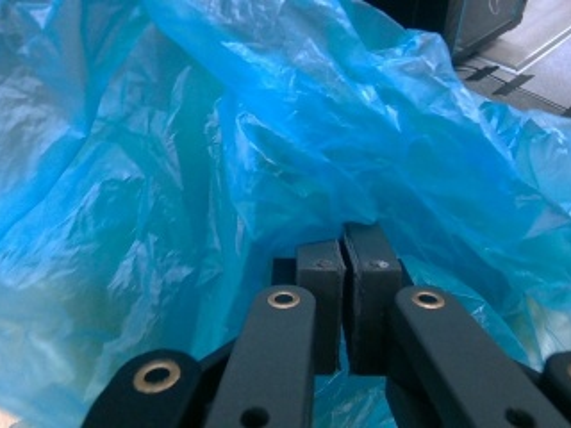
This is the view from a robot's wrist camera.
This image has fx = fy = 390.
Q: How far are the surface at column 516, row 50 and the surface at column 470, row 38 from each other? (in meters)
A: Straight line: 0.33 m.
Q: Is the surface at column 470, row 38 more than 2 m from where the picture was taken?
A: Nope.
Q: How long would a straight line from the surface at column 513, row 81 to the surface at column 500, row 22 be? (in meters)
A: My estimate is 0.29 m.
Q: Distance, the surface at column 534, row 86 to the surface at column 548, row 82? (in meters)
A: I'd say 0.07 m.
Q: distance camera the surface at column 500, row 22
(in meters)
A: Roughly 1.66 m.
